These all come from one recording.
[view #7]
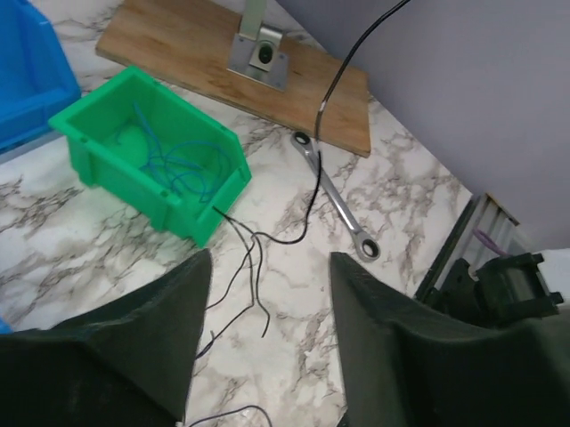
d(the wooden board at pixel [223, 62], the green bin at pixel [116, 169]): 295 mm
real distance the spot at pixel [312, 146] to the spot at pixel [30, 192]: 371 mm
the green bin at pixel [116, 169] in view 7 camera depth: 341 mm
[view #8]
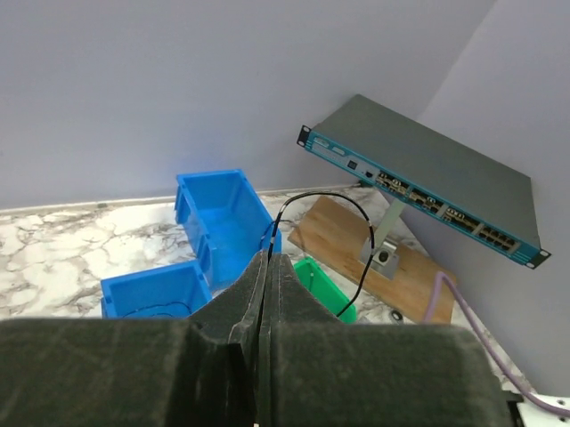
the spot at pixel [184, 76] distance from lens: 636 mm
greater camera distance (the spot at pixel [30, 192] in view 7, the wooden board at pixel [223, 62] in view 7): the wooden board at pixel [223, 62] in view 7
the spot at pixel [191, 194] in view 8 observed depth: 771 mm
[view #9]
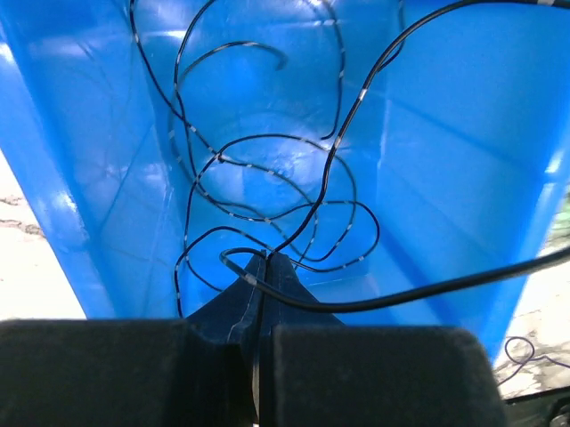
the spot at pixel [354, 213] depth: 231 mm
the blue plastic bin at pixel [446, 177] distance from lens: 153 mm
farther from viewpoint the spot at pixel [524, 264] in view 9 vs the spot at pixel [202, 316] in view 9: the spot at pixel [524, 264] in view 9
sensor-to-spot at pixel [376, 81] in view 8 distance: 846 mm
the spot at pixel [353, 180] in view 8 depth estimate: 1109 mm
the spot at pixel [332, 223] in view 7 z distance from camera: 505 mm
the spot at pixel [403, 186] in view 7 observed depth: 613 mm
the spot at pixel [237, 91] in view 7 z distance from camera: 533 mm
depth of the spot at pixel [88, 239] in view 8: 682 mm
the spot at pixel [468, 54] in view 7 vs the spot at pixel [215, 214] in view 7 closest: the spot at pixel [215, 214] in view 7
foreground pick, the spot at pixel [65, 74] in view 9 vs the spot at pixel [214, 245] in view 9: the spot at pixel [65, 74] in view 9
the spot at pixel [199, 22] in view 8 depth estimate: 577 mm
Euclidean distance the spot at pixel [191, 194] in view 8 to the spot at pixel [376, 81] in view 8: 519 mm
